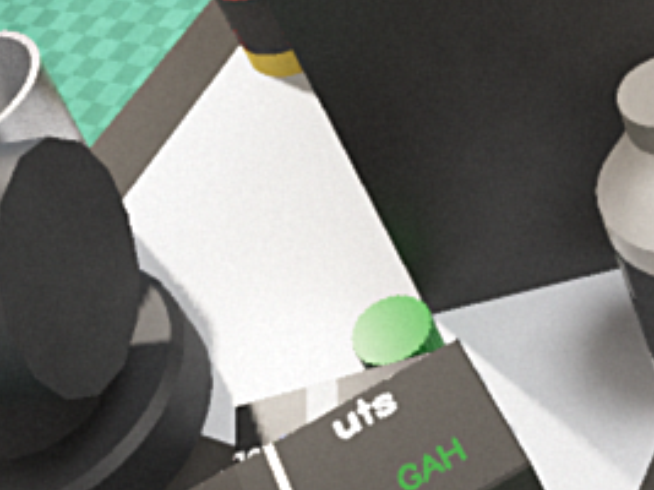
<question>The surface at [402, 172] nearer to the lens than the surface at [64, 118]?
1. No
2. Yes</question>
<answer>2</answer>
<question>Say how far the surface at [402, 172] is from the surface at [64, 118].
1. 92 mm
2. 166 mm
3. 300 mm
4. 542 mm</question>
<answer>2</answer>
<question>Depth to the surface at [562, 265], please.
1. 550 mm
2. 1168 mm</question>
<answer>1</answer>
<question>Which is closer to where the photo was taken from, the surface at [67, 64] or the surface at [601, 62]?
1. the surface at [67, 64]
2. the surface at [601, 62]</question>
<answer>2</answer>
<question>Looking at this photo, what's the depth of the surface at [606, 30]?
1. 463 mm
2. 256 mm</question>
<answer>1</answer>
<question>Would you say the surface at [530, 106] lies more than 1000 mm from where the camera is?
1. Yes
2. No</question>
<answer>2</answer>
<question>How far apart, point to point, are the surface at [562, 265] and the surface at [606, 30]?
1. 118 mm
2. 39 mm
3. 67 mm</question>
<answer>1</answer>
